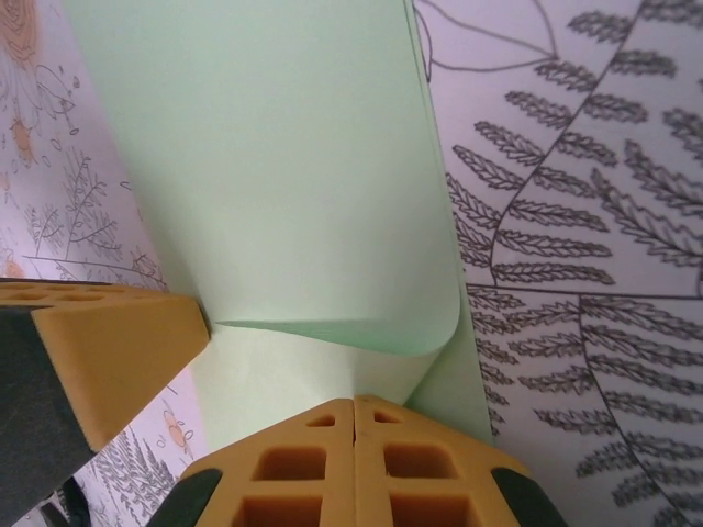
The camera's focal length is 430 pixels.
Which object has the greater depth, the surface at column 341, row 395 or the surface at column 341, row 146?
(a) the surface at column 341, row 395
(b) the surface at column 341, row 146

a

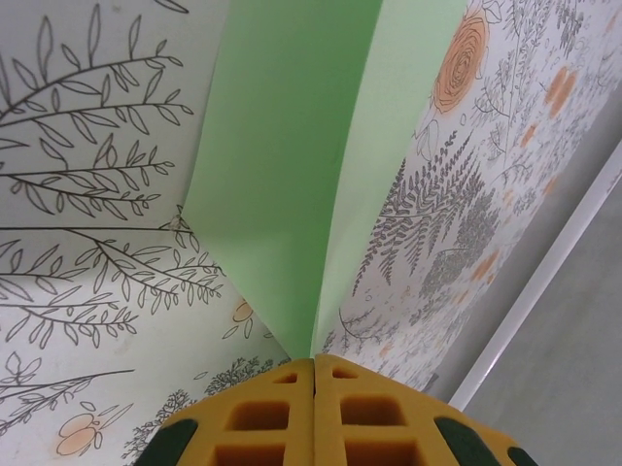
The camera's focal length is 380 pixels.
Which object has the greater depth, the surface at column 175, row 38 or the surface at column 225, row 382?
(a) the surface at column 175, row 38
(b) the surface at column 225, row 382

b

